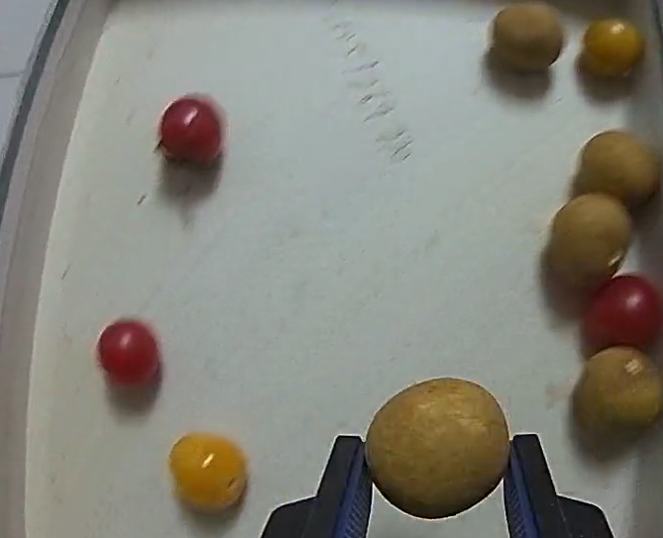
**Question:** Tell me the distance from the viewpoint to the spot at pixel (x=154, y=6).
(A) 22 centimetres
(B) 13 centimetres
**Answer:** A

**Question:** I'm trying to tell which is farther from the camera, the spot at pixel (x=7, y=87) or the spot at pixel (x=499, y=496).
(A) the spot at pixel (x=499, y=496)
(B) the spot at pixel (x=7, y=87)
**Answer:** B

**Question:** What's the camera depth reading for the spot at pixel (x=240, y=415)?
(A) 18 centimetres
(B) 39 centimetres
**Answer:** A

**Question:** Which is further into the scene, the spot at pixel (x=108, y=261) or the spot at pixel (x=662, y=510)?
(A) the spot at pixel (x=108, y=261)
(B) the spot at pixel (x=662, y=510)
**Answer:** A

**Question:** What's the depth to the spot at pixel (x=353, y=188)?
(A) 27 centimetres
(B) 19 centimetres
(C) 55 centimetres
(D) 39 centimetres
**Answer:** B

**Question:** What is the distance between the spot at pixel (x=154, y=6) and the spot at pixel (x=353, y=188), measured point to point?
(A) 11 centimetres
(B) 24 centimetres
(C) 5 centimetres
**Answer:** A

